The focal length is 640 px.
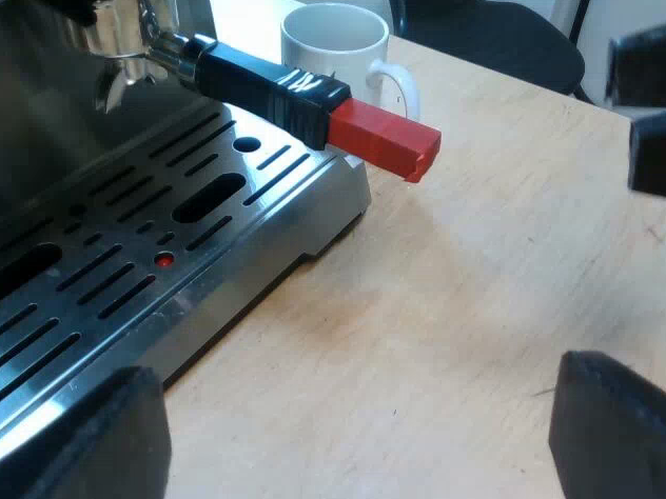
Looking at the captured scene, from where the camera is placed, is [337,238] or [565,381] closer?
[565,381]

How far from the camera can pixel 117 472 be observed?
9.7cm

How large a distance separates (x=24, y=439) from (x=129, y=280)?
0.095 metres

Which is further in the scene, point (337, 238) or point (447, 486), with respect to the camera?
point (337, 238)

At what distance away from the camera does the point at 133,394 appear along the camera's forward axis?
10.3 centimetres

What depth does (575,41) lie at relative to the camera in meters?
1.385

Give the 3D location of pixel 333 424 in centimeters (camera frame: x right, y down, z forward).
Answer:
(0.0, 9.6, 34.7)

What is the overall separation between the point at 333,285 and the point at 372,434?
0.364 ft

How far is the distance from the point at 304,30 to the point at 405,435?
0.321 metres

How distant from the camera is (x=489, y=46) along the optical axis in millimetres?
1025

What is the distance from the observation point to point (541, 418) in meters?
0.357

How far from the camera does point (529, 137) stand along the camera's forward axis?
0.560 metres

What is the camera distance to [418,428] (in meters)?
0.348

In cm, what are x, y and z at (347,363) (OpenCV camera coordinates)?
(0.8, 6.8, 37.7)

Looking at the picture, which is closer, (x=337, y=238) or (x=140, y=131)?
(x=140, y=131)

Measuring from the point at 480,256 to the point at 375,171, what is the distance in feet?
0.384

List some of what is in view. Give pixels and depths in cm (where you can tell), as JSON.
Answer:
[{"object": "white mug", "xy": [337, 48]}, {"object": "metal holder", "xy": [121, 38], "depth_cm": 30.1}, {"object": "black chair", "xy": [490, 38], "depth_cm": 104.3}, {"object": "drip tray", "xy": [121, 282], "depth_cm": 33.8}]

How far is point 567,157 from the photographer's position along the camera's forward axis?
542 millimetres
